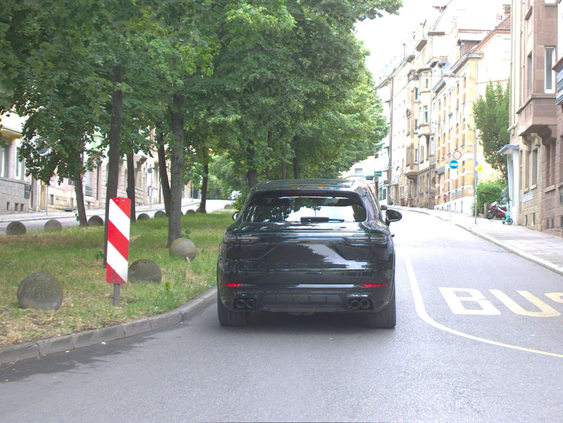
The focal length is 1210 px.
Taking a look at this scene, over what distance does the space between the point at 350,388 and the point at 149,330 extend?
4042 millimetres

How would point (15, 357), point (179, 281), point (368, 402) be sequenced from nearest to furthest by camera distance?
1. point (368, 402)
2. point (15, 357)
3. point (179, 281)

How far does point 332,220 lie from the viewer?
1237 cm

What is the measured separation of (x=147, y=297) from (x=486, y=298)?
5421 mm

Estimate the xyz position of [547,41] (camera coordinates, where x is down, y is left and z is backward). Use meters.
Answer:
(-5.96, -9.43, -42.65)

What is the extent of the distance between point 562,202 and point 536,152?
907 centimetres

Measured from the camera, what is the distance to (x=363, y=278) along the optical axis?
39.8ft

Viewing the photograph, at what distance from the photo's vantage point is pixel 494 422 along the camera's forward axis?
834cm

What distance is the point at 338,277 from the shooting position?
12162 mm

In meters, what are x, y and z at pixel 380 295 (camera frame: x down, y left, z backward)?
(0.84, -1.01, -12.25)

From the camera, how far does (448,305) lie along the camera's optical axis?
16.2 meters

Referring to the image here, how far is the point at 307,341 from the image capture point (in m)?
12.5

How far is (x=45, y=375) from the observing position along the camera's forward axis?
397 inches

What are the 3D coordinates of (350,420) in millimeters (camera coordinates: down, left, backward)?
(1403, -466, -8155)

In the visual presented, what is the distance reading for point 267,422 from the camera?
8060 mm

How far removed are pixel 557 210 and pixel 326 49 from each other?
2199 cm

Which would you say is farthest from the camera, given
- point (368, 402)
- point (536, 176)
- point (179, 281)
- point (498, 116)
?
point (498, 116)

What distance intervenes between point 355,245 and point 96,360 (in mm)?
2900

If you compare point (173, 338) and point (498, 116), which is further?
point (498, 116)

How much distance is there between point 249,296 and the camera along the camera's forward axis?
40.4 ft

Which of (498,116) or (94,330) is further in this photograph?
(498,116)

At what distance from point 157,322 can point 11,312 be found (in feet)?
5.42

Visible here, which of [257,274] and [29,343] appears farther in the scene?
[257,274]
